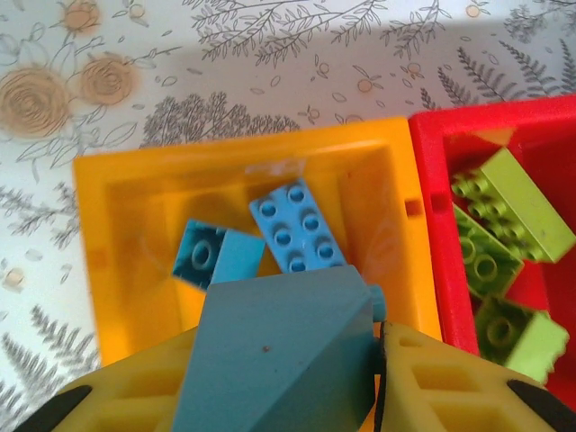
Prompt: Tell me the distance from the viewpoint to pixel (293, 233). Report lengths in m. A rough figure will do.
Response: Roughly 0.18 meters from the viewpoint.

Prompt: If I'm looking through this camera, how far away is pixel (332, 391) (m)? A rough figure will do.
Response: That's 0.07 meters.

Prompt: Straight-line distance, pixel (96, 360) to pixel (109, 290) (m)? A rough figure will do.
Response: It comes to 0.10 meters.

Prompt: Depth to pixel (184, 310), please. Report lengths in m. A rough figure will do.
Response: Its depth is about 0.19 meters.

Prompt: Pixel (495, 86) or pixel (109, 290), farther from camera?
Response: It would be pixel (495, 86).

